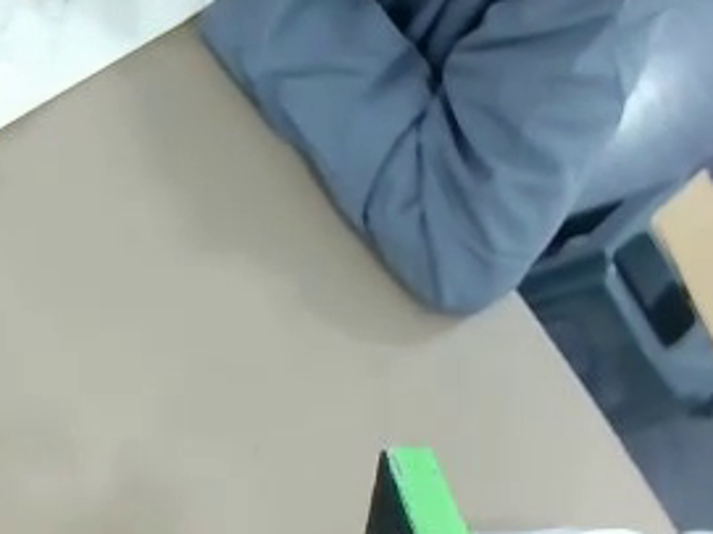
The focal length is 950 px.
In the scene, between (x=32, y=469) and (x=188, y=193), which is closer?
(x=32, y=469)

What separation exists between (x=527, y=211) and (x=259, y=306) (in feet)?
0.552

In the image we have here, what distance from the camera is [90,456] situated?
1.688ft

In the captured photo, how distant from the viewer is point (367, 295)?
597mm

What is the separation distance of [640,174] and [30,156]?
1.547 meters

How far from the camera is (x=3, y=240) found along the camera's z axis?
52.7cm

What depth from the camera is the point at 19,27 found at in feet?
1.839

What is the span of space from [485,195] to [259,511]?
22.2 centimetres

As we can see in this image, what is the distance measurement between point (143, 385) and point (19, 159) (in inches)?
6.08

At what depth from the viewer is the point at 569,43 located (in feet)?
1.691

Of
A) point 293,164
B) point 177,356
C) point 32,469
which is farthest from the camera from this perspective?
point 293,164

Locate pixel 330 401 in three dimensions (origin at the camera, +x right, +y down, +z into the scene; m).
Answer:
(-0.015, 0.080, 0.572)

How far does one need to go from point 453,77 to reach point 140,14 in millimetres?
207

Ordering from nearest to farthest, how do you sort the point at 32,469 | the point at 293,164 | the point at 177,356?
1. the point at 32,469
2. the point at 177,356
3. the point at 293,164

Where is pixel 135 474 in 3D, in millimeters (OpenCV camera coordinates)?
(-122, 118, 521)

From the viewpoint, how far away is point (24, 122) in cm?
54.9

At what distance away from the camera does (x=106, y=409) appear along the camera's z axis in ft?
1.721

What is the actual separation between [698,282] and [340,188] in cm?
88.0

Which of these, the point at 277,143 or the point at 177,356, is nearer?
the point at 177,356

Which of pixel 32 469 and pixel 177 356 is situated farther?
pixel 177 356

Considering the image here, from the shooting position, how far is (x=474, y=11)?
0.552m

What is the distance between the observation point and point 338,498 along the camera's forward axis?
559 millimetres

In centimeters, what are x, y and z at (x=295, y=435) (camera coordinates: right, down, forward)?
(-3.4, 9.9, 55.9)
